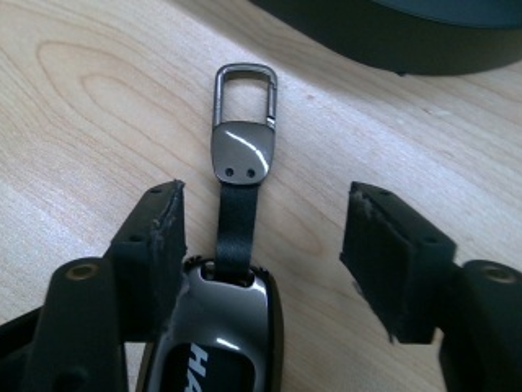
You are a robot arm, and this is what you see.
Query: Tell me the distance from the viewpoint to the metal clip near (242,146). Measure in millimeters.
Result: 97
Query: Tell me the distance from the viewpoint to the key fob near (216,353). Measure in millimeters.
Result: 85
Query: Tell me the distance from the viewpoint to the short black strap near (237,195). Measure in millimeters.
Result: 96
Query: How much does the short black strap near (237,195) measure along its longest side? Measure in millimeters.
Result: 25
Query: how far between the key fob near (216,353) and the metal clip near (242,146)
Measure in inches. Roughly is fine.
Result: 2
